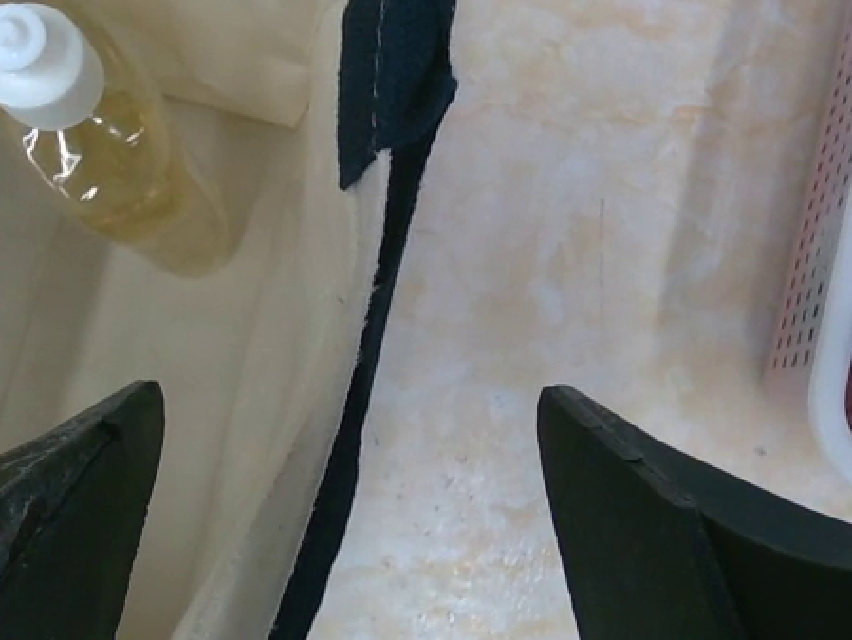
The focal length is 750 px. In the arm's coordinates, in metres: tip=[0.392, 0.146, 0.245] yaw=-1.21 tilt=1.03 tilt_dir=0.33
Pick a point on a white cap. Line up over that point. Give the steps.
White cap: at (35, 65)
Spot straight below the gripper: (350, 392)
Gap right in the image: about -0.082 m
Gap up in the image: about 0.083 m
Image right, in the arm's axes = (cos(yaw), sin(yaw)) = (cos(-1.21), sin(-1.21)) = (0.353, -0.936)
Image up, in the arm's axes = (-sin(yaw), cos(yaw)) = (0.936, 0.353)
Move = gap right * image right + gap up * image up = -0.082 * (0.353, -0.936) + 0.083 * (0.936, 0.353) = (0.049, 0.106) m
Target = tip + move = (0.392, 0.146) + (0.049, 0.106) = (0.441, 0.252) m
Length of the move = sqrt(0.049^2 + 0.106^2) = 0.117 m
Lined up before moving (within 0.02 m)? 0.117 >= 0.02, so no
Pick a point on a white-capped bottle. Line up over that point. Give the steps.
White-capped bottle: at (80, 105)
Spot straight below the gripper: (350, 392)
Gap right in the image: about -0.076 m
Gap up in the image: about 0.080 m
Image right, in the arm's axes = (cos(yaw), sin(yaw)) = (cos(-1.21), sin(-1.21)) = (0.353, -0.936)
Image up, in the arm's axes = (-sin(yaw), cos(yaw)) = (0.936, 0.353)
Move = gap right * image right + gap up * image up = -0.076 * (0.353, -0.936) + 0.080 * (0.936, 0.353) = (0.048, 0.099) m
Target = tip + move = (0.392, 0.146) + (0.048, 0.099) = (0.440, 0.245) m
Length of the move = sqrt(0.048^2 + 0.099^2) = 0.110 m
Lined up before moving (within 0.02 m)? 0.110 >= 0.02, so no
